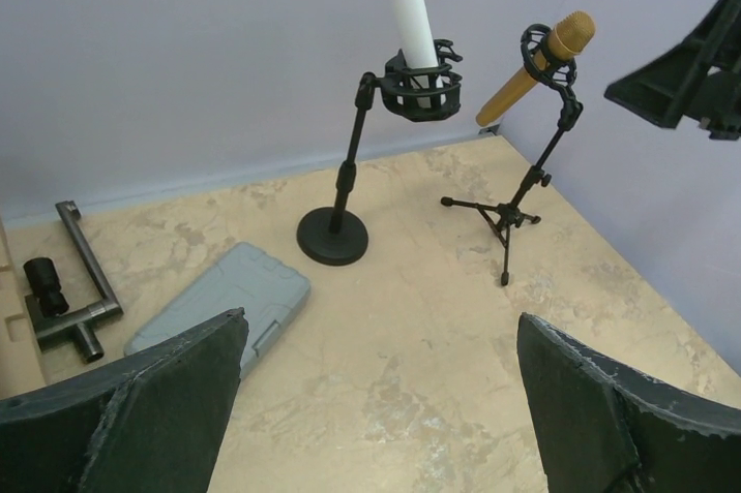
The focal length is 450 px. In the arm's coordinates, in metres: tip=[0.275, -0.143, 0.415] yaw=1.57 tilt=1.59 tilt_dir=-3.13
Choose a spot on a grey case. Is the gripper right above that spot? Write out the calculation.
Grey case: pixel (248, 281)
Where the gripper would land: below the picture
Gap right in the picture ≈ -0.104 m
Gap up in the picture ≈ 0.261 m
Picture right, in the arm's axes = (cos(yaw), sin(yaw)) = (cos(1.57), sin(1.57)) = (0.001, 1.000)
Picture up, in the arm's axes = (-sin(yaw), cos(yaw)) = (-1.000, 0.001)
Move = gap right × picture right + gap up × picture up = -0.104 × (0.001, 1.000) + 0.261 × (-1.000, 0.001) = (-0.261, -0.104) m
Target = tip + move = (0.275, -0.143) + (-0.261, -0.104) = (0.014, -0.247) m
Length of the move = √((-0.261)² + (-0.104)²) = 0.281 m
Lined up (within 0.02 m)? 0.281 ≥ 0.02, so no
